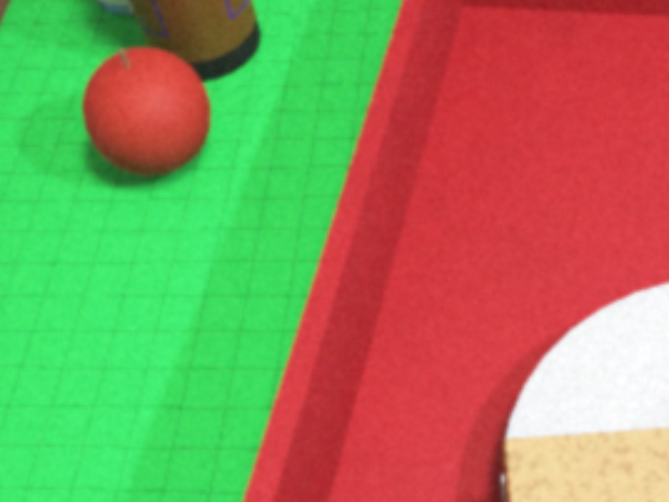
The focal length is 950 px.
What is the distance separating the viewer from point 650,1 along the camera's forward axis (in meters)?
0.557

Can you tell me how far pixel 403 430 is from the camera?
16.48 inches

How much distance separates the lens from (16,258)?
20.67 inches

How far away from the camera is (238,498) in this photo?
1.357 ft

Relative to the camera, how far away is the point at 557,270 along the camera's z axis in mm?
461

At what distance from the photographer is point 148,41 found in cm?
58.4
